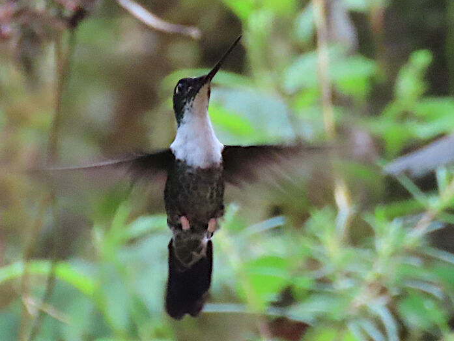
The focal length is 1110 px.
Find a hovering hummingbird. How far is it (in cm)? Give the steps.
Position in the image: (195, 188)
Opposite edges: (179, 318), (239, 36)
Span in the image = √((239 - 179)² + (318 - 36)²) = 288 px
True span ≈ 12.6 cm
Depth = focal length × true span / span in the image = 1110 × 12.6 / 288 = 48.6 cm
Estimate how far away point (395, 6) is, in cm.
93.3
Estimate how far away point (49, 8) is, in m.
0.536
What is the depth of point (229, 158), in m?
0.502
